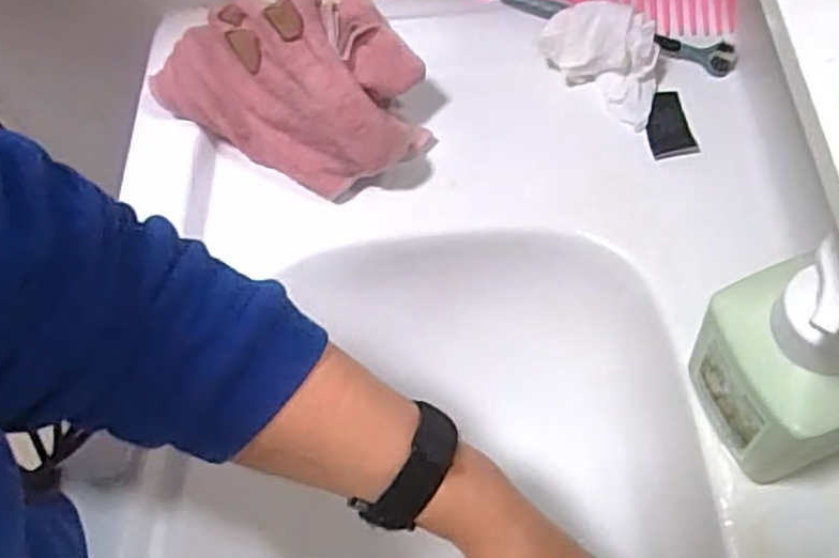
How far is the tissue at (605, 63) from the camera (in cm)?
56.7
